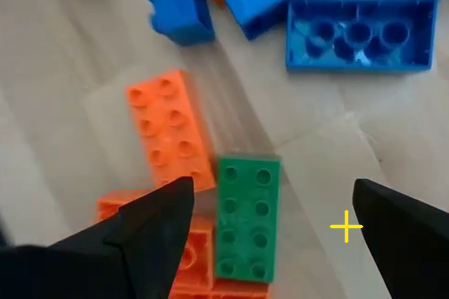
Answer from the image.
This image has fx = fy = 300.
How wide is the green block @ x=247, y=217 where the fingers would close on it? Roughly 1.2 inches.
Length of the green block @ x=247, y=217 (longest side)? Roughly 2.5 inches.
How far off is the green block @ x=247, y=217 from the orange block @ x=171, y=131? Roughly 2.3 inches.
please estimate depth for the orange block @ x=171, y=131 Roughly 5.9 inches.
